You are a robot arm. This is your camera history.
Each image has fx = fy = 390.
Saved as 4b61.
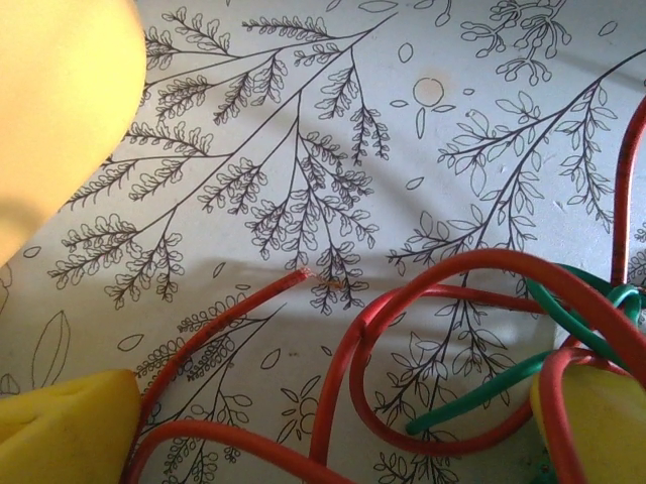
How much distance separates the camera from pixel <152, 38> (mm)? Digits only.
115
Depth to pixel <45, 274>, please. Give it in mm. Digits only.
104
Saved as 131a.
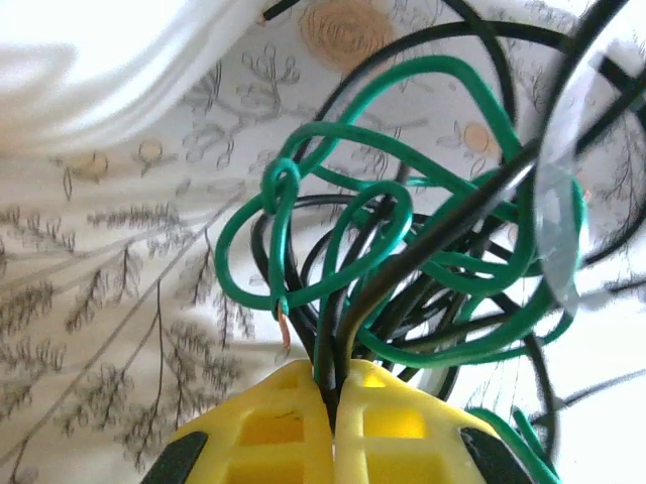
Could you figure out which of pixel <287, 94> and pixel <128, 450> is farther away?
pixel <287, 94>
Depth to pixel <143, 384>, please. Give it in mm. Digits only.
106
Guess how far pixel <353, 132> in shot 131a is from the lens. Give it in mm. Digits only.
82
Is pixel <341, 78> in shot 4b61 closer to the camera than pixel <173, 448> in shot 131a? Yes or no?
no
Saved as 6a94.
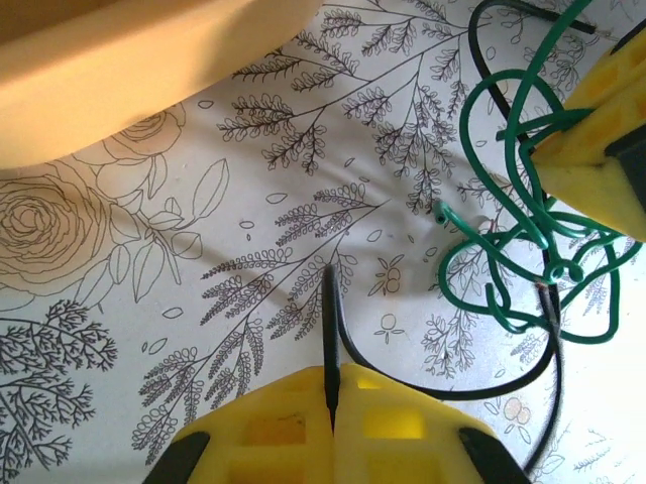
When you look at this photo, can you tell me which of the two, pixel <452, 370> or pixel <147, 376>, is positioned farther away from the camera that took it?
pixel <452, 370>
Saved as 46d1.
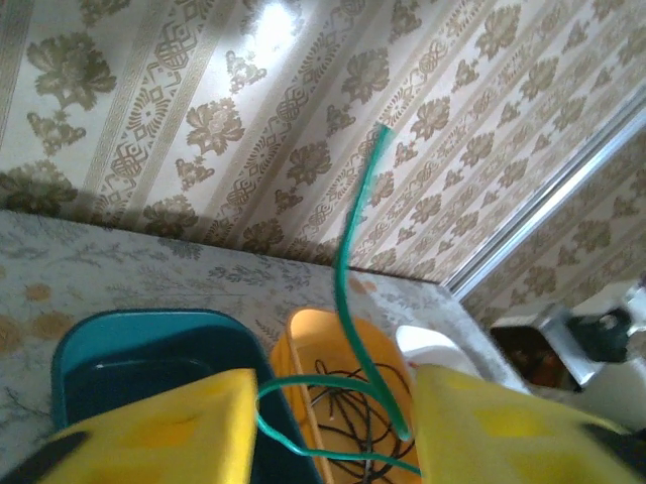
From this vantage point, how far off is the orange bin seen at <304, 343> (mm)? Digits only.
474
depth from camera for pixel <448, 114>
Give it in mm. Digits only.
584
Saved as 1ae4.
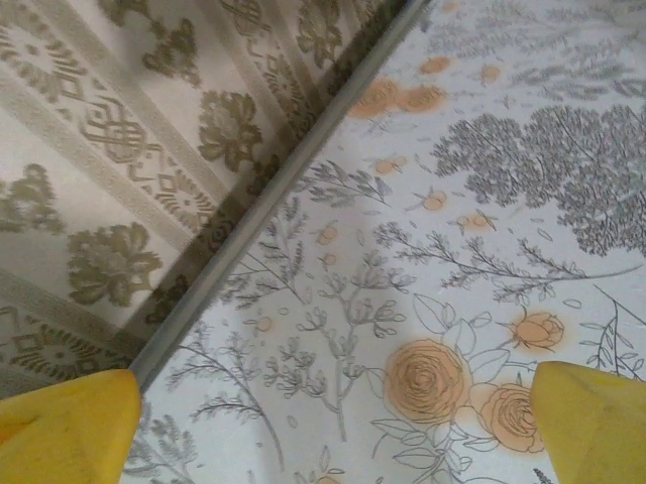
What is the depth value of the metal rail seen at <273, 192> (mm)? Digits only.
312
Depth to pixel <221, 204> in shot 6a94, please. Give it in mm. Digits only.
123
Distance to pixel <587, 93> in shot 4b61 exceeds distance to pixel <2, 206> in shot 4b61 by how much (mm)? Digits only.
32
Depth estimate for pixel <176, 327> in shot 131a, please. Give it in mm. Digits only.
111
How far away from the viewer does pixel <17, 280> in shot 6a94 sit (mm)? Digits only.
105
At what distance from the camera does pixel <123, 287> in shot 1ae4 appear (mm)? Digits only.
295
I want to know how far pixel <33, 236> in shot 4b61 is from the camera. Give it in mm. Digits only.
106
